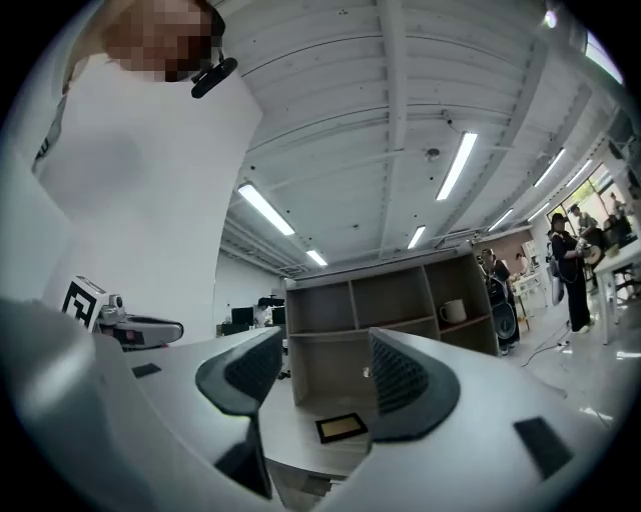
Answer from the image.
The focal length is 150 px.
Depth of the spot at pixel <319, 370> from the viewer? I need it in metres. I'd estimate 0.657 m.
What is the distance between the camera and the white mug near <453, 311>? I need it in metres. The white mug near <453, 311> sits about 0.485 m away.
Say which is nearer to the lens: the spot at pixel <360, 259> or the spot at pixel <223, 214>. The spot at pixel <223, 214> is nearer.
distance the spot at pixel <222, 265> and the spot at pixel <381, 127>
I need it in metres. approx 4.231 m
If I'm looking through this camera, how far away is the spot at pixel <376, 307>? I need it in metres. I'd say 0.685 m.
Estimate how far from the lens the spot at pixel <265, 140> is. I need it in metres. 1.458 m.
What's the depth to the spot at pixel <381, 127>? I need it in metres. It's about 1.398 m away.
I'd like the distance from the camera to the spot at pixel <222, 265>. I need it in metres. Around 3.460 m.
